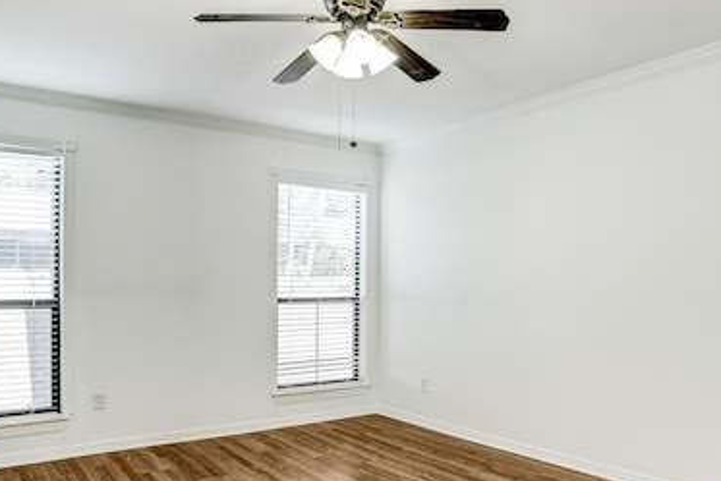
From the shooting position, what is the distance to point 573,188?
13.6 ft

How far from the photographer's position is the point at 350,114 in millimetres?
4924

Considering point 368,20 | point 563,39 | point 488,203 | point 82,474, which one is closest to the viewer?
point 368,20

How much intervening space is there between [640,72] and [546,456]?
2.57m

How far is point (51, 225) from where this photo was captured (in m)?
4.54

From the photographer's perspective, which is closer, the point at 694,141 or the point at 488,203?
the point at 694,141

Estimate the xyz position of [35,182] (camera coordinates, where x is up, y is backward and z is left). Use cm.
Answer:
(38, -451, 221)

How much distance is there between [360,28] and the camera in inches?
106

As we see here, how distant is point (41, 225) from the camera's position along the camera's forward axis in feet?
14.8

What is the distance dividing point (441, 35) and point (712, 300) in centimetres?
206

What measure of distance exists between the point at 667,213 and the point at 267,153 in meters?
3.21

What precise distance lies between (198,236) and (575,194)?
2.87 m

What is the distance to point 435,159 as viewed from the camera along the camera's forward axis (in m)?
5.36

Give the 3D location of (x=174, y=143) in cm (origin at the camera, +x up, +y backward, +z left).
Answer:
(72, -499, 140)

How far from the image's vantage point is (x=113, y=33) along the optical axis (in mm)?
3473

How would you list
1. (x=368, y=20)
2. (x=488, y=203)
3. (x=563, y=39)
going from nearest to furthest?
(x=368, y=20) < (x=563, y=39) < (x=488, y=203)

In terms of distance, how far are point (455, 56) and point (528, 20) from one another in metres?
0.57

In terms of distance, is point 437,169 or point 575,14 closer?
point 575,14

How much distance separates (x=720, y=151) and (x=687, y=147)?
0.19 meters

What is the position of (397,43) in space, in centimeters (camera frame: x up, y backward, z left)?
(82, -272, -16)

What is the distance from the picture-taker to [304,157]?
18.4ft

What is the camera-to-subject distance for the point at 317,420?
17.9ft

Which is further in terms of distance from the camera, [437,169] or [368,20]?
[437,169]
